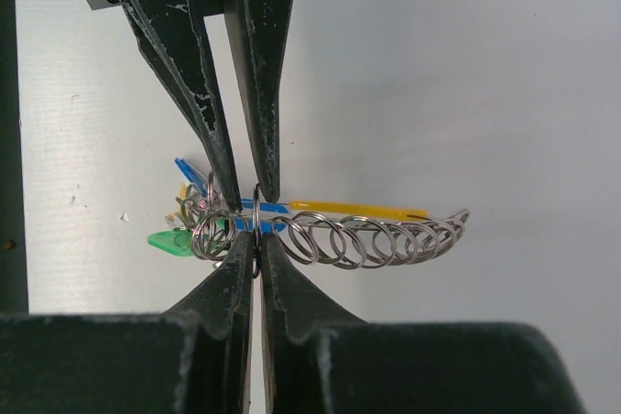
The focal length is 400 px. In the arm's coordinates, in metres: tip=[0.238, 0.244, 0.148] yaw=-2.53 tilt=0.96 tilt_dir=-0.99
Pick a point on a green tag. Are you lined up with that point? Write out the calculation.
Green tag: pixel (170, 240)
Spot straight below the gripper: (248, 230)
Gap right in the picture ~ -0.056 m
Gap up in the picture ~ -0.007 m
Picture right, in the arm's axes = (cos(yaw), sin(yaw)) = (cos(-2.53), sin(-2.53)) = (-0.819, -0.574)
Picture up, in the arm's axes = (-sin(yaw), cos(yaw)) = (0.574, -0.819)
Move = gap right * picture right + gap up * picture up = -0.056 * (-0.819, -0.574) + (-0.007) * (0.574, -0.819) = (0.042, 0.038) m
Target = tip + move = (0.238, 0.244) + (0.042, 0.038) = (0.280, 0.282) m
Length of the move = sqrt(0.042**2 + 0.038**2) = 0.057 m
Lined up (within 0.02 m)? 0.057 >= 0.02, so no
